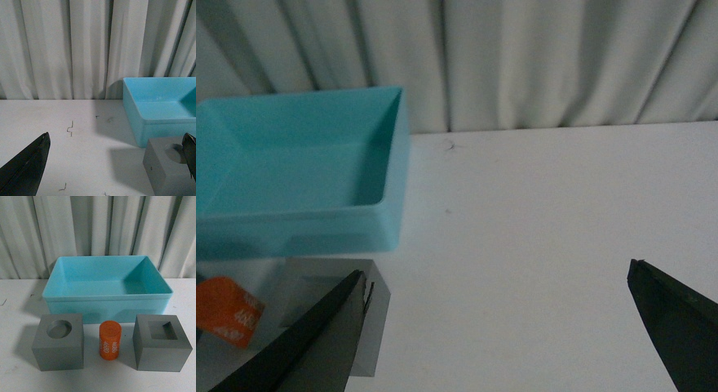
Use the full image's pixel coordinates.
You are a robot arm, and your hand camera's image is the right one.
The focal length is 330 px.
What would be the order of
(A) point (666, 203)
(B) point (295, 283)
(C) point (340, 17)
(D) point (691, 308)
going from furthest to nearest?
(A) point (666, 203) → (C) point (340, 17) → (B) point (295, 283) → (D) point (691, 308)

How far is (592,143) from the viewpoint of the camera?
0.546m

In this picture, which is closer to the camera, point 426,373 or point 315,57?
point 426,373

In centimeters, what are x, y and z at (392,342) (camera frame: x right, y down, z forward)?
(-7.2, 15.6, 35.4)

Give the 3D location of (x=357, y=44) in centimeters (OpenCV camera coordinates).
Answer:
(-14.0, -21.8, 45.3)

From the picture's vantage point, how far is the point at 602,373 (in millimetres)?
325

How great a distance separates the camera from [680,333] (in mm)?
79

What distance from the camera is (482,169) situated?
20.40 inches

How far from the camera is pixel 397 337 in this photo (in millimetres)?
358

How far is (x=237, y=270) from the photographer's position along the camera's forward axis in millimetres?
418

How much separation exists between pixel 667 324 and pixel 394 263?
36.3cm

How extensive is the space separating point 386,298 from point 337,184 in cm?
22.0

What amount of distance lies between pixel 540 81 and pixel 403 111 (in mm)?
217

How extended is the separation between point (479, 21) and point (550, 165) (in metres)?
0.234

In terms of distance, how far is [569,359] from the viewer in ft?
1.098

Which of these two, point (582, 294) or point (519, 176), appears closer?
point (582, 294)

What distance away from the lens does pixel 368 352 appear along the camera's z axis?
1.041 feet
